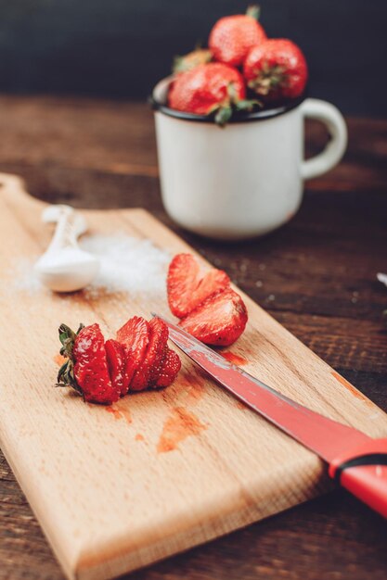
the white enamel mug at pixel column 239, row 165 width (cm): 10.0
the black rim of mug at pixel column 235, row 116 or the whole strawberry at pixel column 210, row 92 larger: black rim of mug
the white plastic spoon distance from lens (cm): 57.6
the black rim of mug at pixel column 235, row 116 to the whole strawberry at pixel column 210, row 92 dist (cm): 2.0
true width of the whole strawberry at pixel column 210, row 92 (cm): 3.3
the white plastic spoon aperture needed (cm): 2.8
